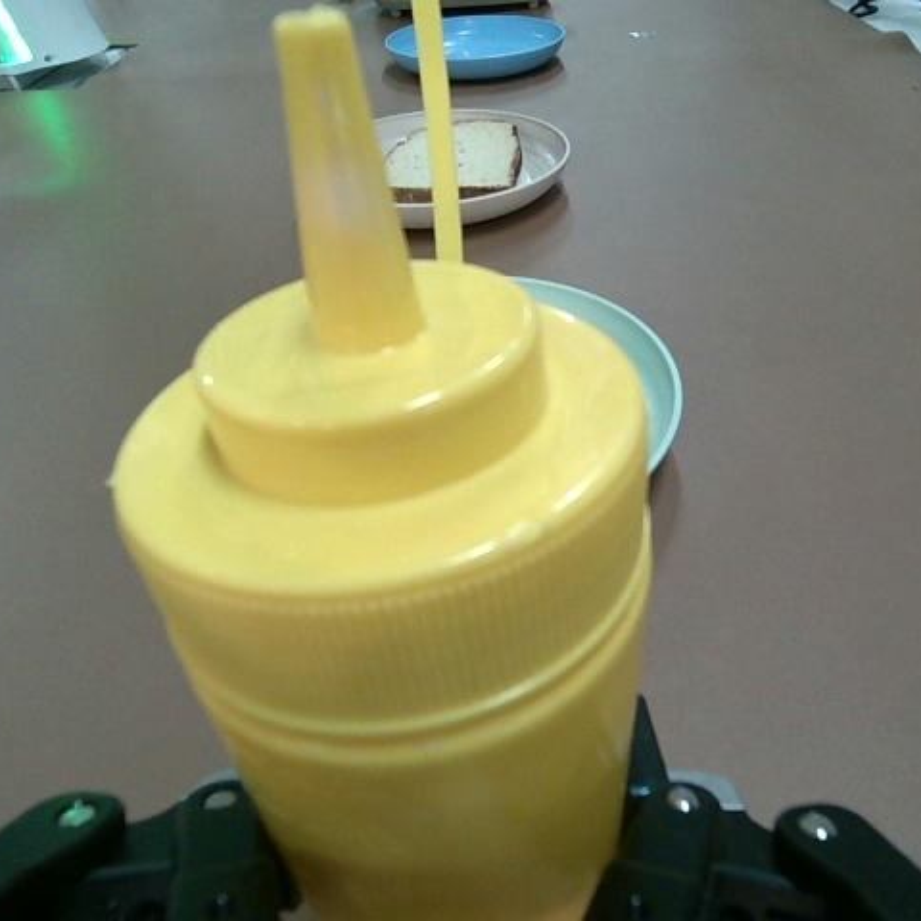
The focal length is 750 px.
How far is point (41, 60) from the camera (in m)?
0.835
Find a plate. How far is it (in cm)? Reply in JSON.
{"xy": [545, 148], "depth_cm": 57.8}
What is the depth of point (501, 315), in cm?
8.0
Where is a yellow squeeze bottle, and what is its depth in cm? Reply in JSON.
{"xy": [384, 526], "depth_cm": 6.6}
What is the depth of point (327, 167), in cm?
6.8
